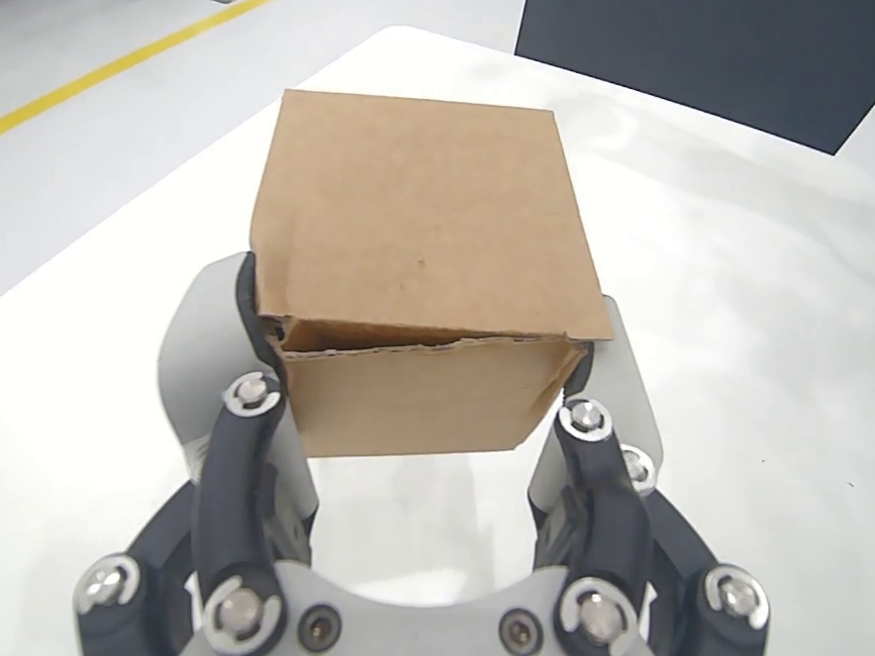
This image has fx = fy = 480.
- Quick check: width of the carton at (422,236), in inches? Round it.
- 3 inches or so.
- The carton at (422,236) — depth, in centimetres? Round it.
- It's 11 centimetres away.
